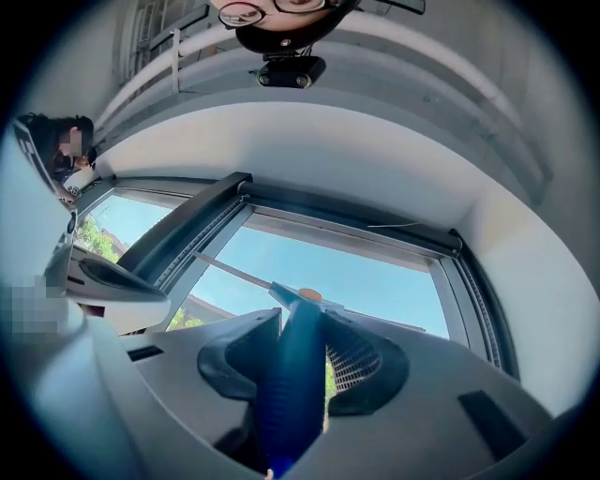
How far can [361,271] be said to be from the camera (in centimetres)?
48.1

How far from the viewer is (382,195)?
0.428m

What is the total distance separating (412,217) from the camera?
1.465 feet

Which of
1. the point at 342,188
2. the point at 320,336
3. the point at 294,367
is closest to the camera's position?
the point at 294,367

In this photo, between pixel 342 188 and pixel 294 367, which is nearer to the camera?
pixel 294 367

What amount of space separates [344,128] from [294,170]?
0.653 feet

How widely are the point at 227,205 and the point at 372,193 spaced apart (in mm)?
459

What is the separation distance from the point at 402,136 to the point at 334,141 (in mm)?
202

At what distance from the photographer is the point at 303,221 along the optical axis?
45.6cm

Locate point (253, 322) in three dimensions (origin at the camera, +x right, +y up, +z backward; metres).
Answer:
(-0.031, -0.052, -0.079)

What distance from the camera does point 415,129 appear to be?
0.272m

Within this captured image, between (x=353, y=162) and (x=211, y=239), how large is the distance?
453 millimetres

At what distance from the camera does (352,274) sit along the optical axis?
0.474 metres

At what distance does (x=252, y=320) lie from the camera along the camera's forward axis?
0.273ft

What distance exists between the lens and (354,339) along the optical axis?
0.233ft

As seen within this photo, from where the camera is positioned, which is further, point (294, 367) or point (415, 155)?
point (415, 155)

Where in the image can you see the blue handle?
[291, 375]

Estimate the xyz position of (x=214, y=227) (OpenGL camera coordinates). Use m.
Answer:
(-0.224, 0.035, -0.321)
